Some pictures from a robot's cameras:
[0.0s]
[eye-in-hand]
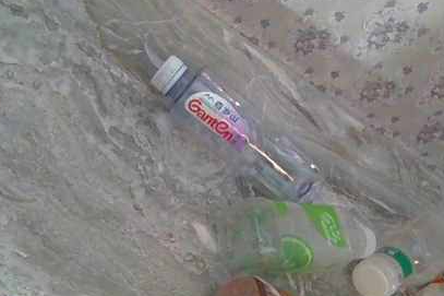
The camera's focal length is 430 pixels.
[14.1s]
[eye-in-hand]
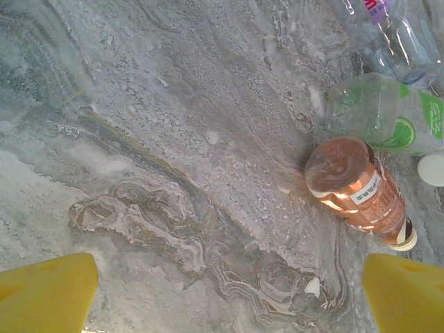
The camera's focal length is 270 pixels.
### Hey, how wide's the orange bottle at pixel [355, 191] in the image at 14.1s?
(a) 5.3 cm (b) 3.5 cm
a

